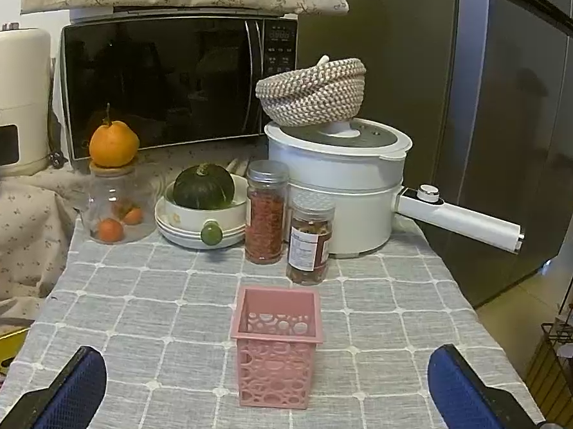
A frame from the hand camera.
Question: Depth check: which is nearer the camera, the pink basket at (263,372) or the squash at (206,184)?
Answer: pink basket

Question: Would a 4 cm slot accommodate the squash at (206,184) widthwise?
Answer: No.

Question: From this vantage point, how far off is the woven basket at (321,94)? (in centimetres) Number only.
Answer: 54.1

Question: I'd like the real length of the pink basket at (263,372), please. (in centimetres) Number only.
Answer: 12.0

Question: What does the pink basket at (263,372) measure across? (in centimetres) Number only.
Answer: 6.7

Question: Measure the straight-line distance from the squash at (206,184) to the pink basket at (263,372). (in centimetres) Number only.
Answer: 35.2

